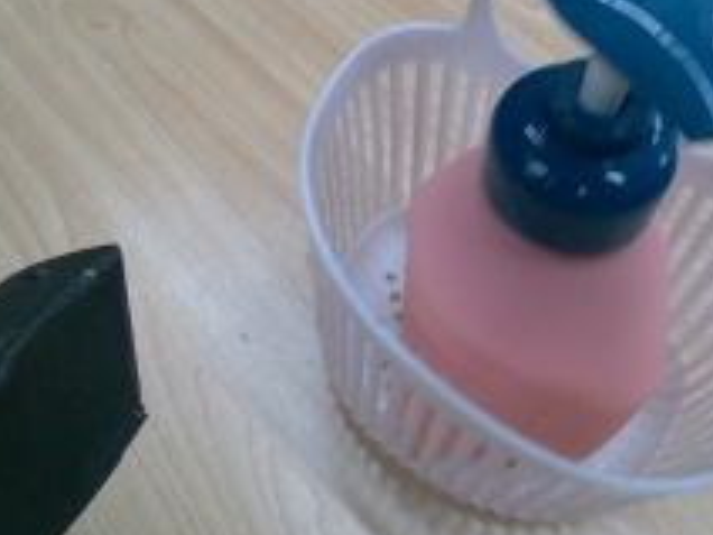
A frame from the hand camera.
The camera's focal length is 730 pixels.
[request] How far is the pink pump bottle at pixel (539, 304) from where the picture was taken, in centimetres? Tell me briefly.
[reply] From the lens, the pink pump bottle at pixel (539, 304) is about 15.3 centimetres away.
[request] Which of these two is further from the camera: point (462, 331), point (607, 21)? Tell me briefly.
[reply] Checking point (462, 331) against point (607, 21), the farther from the camera turns out to be point (462, 331).
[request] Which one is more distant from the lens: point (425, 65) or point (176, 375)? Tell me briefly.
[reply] Of point (425, 65) and point (176, 375), the more distant from the viewpoint is point (176, 375).
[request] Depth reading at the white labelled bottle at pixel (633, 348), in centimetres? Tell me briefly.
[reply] I don't see a white labelled bottle.
